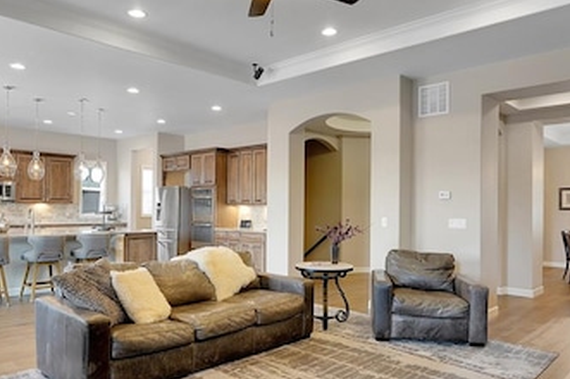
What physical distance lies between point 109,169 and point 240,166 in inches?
160

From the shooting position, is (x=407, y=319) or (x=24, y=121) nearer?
(x=407, y=319)

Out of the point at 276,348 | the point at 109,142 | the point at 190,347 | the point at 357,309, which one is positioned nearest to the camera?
the point at 190,347

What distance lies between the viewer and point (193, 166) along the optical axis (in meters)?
9.88

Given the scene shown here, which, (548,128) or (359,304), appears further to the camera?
(548,128)

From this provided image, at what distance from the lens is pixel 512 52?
4.85 meters

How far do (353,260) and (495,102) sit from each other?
4555mm

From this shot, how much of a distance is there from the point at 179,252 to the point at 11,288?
3.33 metres

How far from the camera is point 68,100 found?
24.1 feet

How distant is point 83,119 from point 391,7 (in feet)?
22.0

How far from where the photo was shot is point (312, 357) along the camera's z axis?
3877 millimetres

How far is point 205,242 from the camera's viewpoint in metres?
9.37

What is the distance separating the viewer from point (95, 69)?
5587mm

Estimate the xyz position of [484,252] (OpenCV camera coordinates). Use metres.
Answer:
(2.32, 0.73, 5.27)

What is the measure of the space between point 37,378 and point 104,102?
5.01m

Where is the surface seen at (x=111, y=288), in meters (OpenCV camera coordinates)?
(-1.33, 0.76, 3.50)

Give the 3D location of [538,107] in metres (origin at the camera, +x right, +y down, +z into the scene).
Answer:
(3.65, -1.17, 6.58)

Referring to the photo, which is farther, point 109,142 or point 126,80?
point 109,142

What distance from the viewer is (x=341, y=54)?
5294mm

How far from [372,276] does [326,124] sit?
4191 millimetres

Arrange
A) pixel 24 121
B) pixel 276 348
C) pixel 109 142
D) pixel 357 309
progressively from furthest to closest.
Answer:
1. pixel 109 142
2. pixel 24 121
3. pixel 357 309
4. pixel 276 348

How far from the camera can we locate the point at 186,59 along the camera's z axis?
5413mm

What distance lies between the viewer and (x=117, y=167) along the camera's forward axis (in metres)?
11.5
